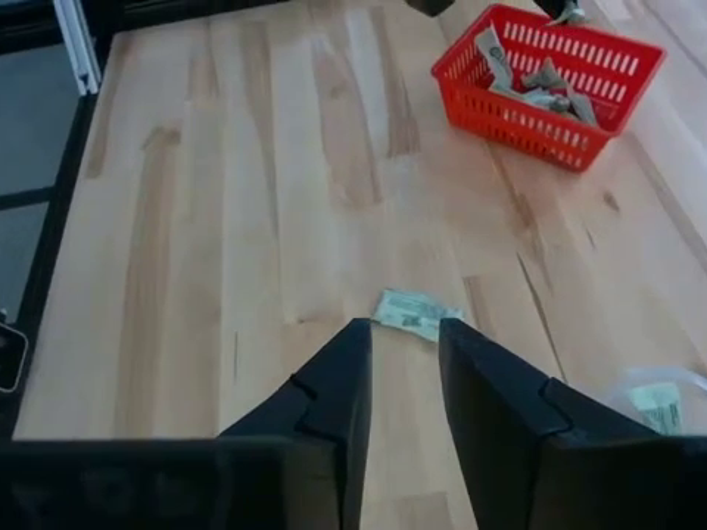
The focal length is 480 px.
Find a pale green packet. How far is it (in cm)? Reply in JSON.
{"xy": [656, 398], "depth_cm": 25.1}
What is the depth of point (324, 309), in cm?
34.3
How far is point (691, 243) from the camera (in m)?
0.342
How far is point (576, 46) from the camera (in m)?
0.404
